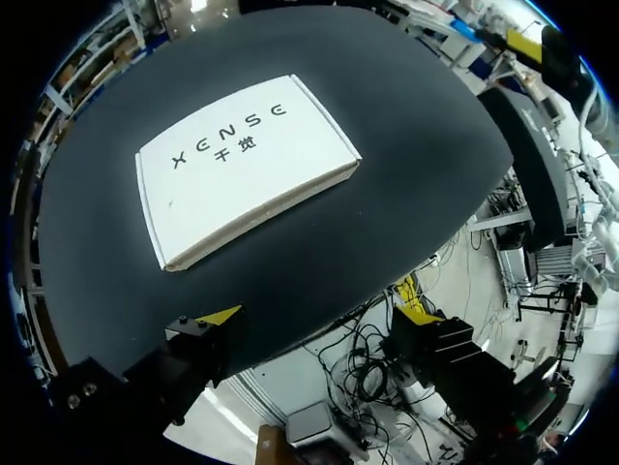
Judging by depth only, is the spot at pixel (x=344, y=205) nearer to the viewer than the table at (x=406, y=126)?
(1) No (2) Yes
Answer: 2
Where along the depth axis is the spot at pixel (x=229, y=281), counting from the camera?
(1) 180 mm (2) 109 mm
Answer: 1
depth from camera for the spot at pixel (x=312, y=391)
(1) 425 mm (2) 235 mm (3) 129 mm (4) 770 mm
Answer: 4
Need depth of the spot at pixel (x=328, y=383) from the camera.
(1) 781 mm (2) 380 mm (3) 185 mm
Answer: 1
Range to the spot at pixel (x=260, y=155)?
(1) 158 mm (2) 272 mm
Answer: 1
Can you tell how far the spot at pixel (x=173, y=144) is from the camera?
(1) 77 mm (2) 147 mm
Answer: 2
